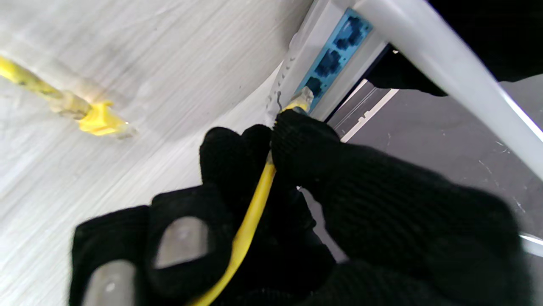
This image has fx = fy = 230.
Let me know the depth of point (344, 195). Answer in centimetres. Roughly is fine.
6 centimetres or so.

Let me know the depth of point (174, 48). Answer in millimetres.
The camera is 118 millimetres from point (174, 48).

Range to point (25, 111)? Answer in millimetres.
Approximately 86 millimetres.

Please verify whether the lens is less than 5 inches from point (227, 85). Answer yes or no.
No

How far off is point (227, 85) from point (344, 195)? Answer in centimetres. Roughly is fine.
It comes to 14 centimetres.

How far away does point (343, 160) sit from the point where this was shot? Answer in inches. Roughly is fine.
About 3 inches from the camera.

